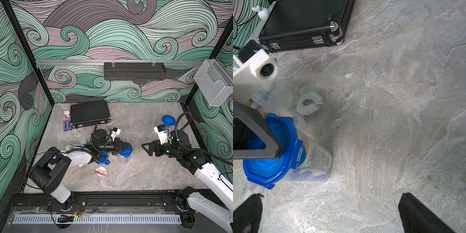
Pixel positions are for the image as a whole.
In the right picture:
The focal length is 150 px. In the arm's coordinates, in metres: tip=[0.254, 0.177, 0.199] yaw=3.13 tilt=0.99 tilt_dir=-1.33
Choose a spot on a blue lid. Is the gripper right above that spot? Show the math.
Blue lid: pixel (271, 171)
Spot straight below the gripper: (370, 201)
Gap right in the image ≈ -0.092 m
Gap up in the image ≈ 0.029 m
Image right, in the arm's axes = (cos(yaw), sin(yaw)) = (cos(3.13), sin(3.13)) = (-1.000, 0.012)
Image up, in the arm's axes = (-sin(yaw), cos(yaw)) = (-0.012, -1.000)
Move = gap right · image right + gap up · image up = -0.092 · (-1.000, 0.012) + 0.029 · (-0.012, -1.000) = (0.092, -0.030) m
Target = tip + move = (0.254, 0.177) + (0.092, -0.030) = (0.346, 0.147) m
Distance to move = √(0.092² + (-0.030)²) = 0.097 m
Lined up (within 0.02 m)? 0.097 ≥ 0.02, so no
